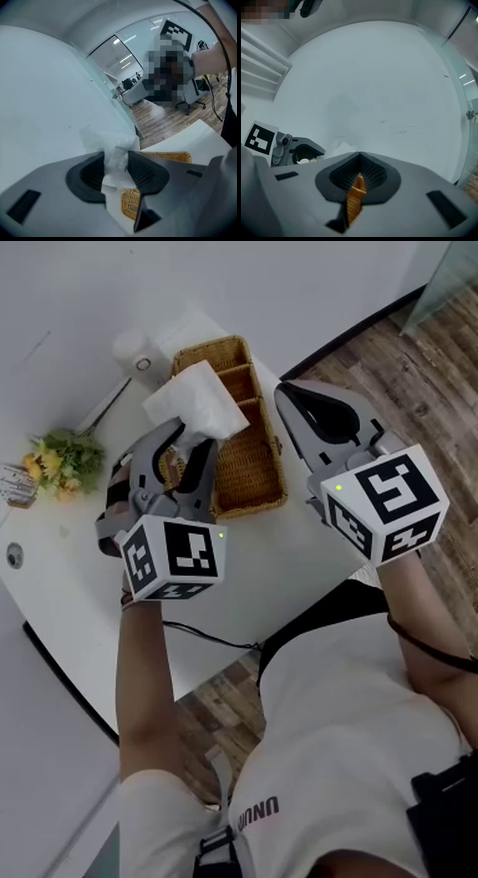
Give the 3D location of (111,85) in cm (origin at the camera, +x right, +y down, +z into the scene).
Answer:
(-13.6, -64.3, 126.5)

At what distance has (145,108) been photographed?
210.8 cm

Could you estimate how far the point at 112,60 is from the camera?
3860 mm

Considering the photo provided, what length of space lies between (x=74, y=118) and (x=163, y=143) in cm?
49.3

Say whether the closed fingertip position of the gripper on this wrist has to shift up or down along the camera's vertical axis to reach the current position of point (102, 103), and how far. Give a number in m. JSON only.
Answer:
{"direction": "up", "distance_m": 0.224}

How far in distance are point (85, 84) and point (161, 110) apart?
1.673 meters

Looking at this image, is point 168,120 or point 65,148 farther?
point 168,120

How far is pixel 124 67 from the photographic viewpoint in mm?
4372

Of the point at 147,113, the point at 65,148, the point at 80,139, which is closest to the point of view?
the point at 65,148

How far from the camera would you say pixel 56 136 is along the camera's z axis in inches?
9.41

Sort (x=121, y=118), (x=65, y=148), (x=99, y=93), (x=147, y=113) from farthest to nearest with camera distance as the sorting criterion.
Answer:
(x=147, y=113), (x=121, y=118), (x=99, y=93), (x=65, y=148)

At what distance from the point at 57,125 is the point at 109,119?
20.75 inches

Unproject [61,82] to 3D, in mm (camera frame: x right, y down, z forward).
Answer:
(-413, -263, 387)

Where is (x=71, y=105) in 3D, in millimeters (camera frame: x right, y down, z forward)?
(-309, -86, 395)

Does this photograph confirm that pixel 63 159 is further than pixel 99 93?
No

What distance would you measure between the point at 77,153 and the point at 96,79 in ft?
3.202

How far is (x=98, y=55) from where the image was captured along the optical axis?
2.892 metres

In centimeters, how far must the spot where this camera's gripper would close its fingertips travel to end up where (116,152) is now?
1.7

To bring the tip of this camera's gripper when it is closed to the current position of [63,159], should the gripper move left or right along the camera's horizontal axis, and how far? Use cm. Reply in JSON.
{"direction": "left", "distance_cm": 23.4}

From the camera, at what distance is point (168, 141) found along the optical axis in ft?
0.866

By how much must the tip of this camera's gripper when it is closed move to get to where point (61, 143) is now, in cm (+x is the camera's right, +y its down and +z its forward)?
(-25.7, 6.2, 13.5)

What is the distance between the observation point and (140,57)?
49.02 inches

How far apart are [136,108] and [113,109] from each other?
5.564 ft

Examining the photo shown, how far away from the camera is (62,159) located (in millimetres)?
216

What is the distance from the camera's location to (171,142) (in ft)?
0.818

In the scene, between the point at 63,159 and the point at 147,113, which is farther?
the point at 147,113

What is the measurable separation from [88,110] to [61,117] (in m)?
0.242
